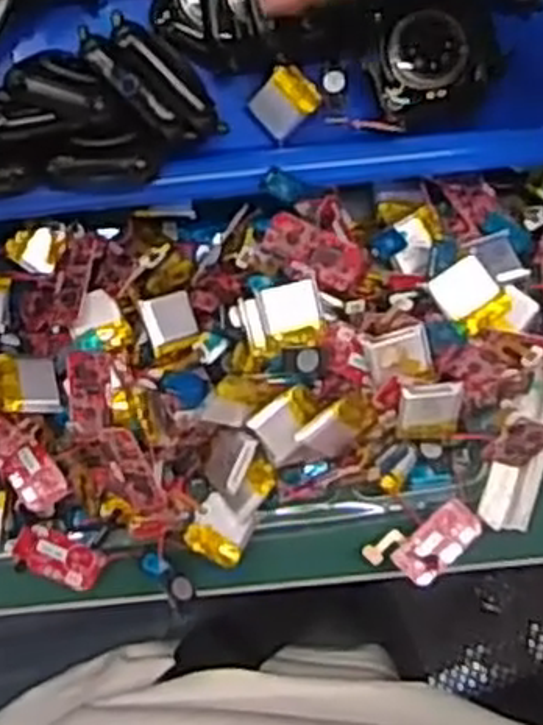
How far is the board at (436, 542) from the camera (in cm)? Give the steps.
Opposite edges: (404, 575), (472, 510)
Physical span ≈ 3.0 cm
Span in the image = √((472 - 404)² + (575 - 510)²) = 94 px
Focal length ≈ 1040 px
Depth = focal length · physical span / span in the image = 1040 · 3.0 / 94 = 33.2 cm
